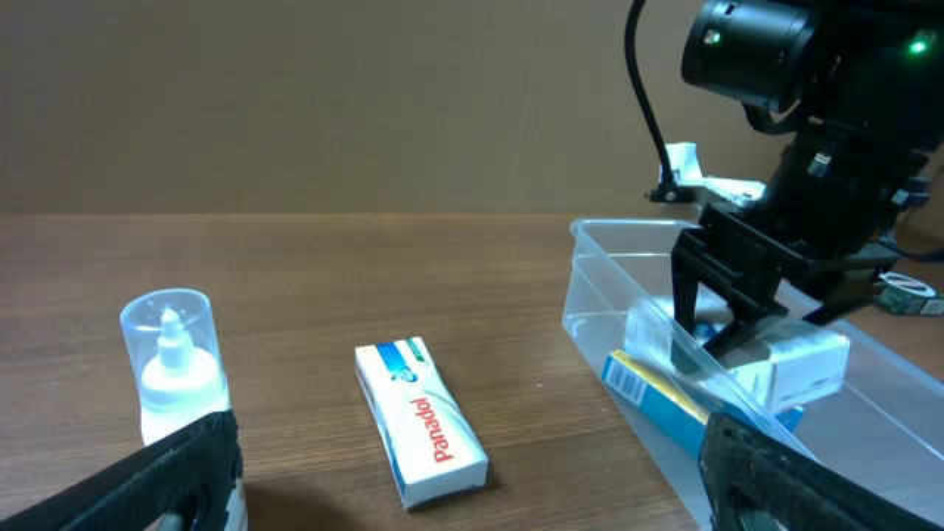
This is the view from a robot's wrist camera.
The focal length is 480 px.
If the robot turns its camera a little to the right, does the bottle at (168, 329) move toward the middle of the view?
no
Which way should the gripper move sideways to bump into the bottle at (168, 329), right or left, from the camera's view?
left
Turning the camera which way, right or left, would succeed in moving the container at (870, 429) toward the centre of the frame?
right
